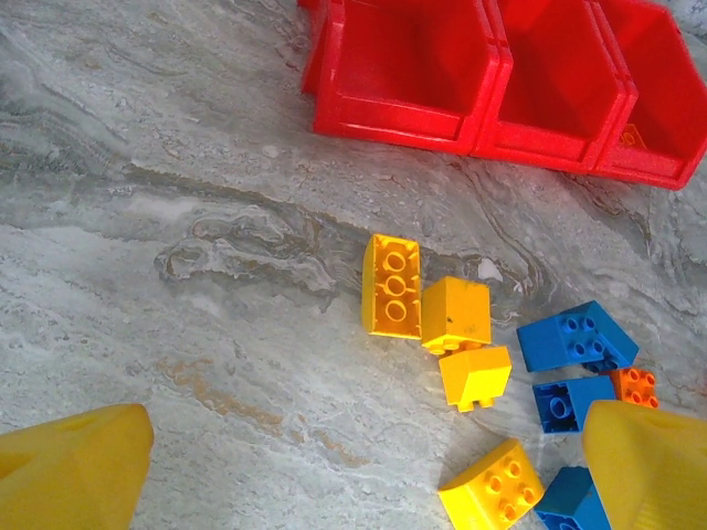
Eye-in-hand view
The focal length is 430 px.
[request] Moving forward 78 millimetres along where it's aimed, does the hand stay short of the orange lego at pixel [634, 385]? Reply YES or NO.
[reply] YES
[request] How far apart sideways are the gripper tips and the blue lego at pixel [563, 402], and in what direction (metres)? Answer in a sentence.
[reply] The sideways correction needed to align the end effector with the blue lego at pixel [563, 402] is 0.129 metres right.
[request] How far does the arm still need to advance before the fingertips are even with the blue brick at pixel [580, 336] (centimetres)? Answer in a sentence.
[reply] Only counting the approach direction, the blue brick at pixel [580, 336] is forward of the fingertip plane by 16.9 centimetres.
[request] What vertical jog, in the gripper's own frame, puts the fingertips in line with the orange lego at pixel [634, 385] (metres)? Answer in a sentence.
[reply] In the gripper's frame, the vertical correction needed to align with the orange lego at pixel [634, 385] is 0.139 metres down.
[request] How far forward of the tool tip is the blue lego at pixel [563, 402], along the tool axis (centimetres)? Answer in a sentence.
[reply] Looking down the gripper's axis, the fingertips are behind the blue lego at pixel [563, 402] by 14.5 centimetres.
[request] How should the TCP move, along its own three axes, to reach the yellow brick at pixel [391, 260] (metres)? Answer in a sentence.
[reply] Using the gripper's own axes, the move from the fingertips to the yellow brick at pixel [391, 260] is 0.017 metres right, 0.044 metres down and 0.183 metres forward.
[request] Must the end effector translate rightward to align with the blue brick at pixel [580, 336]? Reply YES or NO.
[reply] YES
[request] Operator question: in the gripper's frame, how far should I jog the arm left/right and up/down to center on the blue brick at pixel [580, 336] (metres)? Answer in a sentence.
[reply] The sideways and vertical offset from the gripper's axis to the blue brick at pixel [580, 336] is 0.143 metres right and 0.092 metres down.
